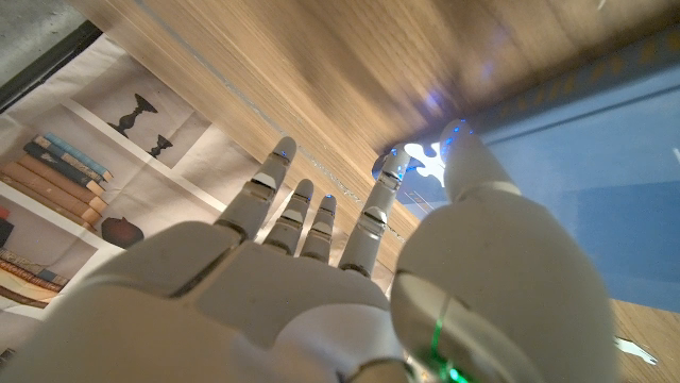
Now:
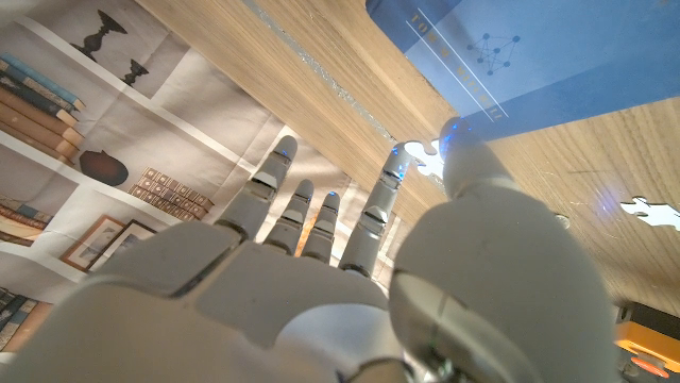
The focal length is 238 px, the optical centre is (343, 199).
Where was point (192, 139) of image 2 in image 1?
[206, 206]
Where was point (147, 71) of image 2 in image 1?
[171, 144]
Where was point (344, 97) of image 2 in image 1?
[349, 194]
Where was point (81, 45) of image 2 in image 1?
[116, 124]
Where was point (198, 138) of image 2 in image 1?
[211, 204]
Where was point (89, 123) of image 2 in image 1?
[114, 192]
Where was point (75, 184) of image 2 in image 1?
[95, 249]
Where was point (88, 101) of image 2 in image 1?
[116, 172]
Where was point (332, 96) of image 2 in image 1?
[338, 190]
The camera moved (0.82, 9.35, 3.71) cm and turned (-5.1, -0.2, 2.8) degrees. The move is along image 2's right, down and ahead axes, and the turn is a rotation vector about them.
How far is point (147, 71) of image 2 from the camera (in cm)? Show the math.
Same point in image 1: (171, 144)
Lens distortion: small, but non-square pixels can throw off triangulation
Estimated depth ~ 45.3 cm
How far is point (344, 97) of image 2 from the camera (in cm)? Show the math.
Same point in image 1: (349, 194)
Lens distortion: small, but non-square pixels can throw off triangulation
Estimated depth ~ 33.8 cm
